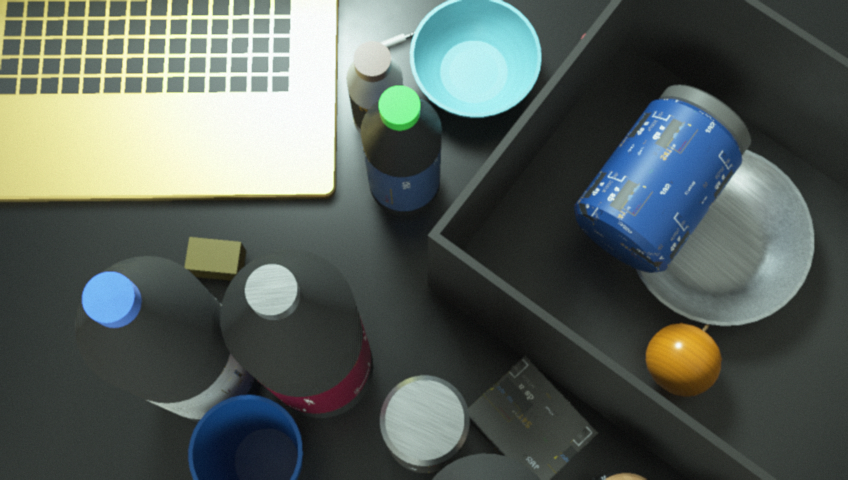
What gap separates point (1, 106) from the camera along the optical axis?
97.1 cm

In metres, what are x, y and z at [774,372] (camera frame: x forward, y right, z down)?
(0.917, 0.298, 0.113)

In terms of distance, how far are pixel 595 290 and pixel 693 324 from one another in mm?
88

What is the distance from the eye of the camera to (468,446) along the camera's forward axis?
2.969 ft

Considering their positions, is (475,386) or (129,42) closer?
(475,386)

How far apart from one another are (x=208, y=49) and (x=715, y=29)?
447mm

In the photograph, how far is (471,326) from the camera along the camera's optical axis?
931 mm

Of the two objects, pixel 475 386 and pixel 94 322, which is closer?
pixel 94 322

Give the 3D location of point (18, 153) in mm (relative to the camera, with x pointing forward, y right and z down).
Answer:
(960, -361, -77)

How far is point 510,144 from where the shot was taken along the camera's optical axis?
31.45 inches

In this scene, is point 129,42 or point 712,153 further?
point 129,42

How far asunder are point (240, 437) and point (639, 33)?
1.629 feet

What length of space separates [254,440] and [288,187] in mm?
221

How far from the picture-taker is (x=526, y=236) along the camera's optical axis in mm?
948

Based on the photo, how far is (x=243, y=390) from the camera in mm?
859

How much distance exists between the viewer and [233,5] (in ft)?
3.265

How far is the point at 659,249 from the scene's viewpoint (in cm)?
83.1
